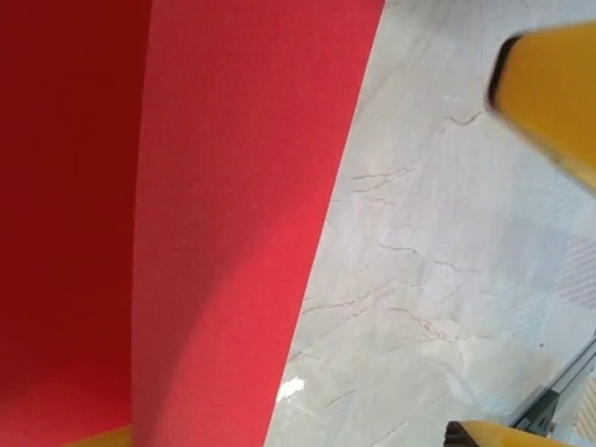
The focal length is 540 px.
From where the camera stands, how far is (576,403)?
2.126ft

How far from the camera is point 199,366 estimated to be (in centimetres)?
12.4

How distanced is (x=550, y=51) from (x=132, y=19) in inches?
2.90

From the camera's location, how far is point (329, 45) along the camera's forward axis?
0.13 meters

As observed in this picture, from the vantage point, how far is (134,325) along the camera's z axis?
0.11 m

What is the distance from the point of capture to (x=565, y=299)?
0.43m

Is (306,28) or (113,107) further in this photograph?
(306,28)

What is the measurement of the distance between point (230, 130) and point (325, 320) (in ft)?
0.27

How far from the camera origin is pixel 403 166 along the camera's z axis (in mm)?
183

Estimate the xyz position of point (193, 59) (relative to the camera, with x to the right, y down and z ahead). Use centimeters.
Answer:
(-2.0, -3.1, 10.3)

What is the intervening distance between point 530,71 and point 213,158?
0.206 ft

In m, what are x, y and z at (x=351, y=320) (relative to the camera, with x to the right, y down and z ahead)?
(0.019, 0.034, 0.187)

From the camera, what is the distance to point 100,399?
0.355 feet

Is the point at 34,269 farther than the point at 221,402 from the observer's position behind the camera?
No

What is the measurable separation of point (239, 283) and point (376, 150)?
66 mm

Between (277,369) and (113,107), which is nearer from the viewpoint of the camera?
(113,107)

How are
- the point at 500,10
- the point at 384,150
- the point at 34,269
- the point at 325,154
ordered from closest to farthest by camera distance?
the point at 34,269 < the point at 325,154 < the point at 384,150 < the point at 500,10

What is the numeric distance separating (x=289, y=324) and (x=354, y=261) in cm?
3.4

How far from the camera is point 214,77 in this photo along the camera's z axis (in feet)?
0.35

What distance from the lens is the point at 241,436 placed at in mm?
153

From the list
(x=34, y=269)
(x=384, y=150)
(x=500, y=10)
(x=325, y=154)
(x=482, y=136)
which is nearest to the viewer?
(x=34, y=269)

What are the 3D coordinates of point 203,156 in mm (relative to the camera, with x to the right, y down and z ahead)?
(-19, -13, 110)
